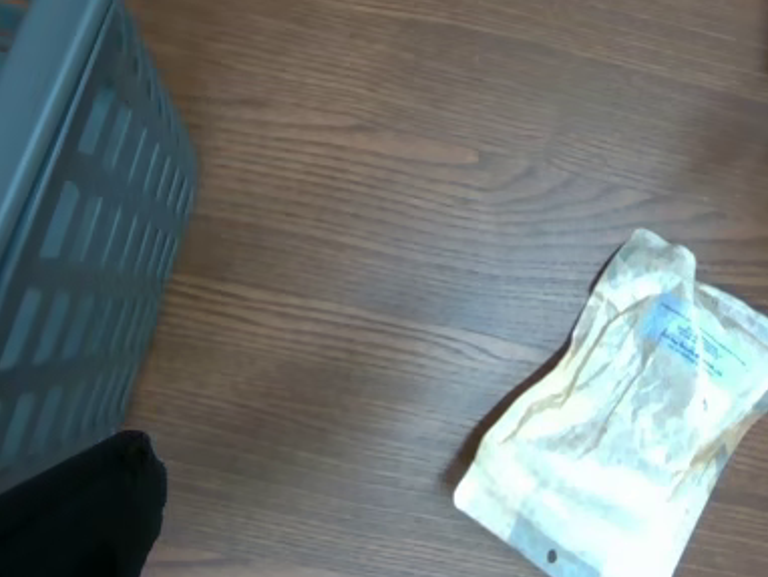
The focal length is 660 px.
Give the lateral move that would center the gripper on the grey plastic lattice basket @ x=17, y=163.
11.5cm left
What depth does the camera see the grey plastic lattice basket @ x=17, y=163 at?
Roughly 16.0cm
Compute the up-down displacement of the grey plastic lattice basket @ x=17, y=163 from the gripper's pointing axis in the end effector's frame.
1.8cm up
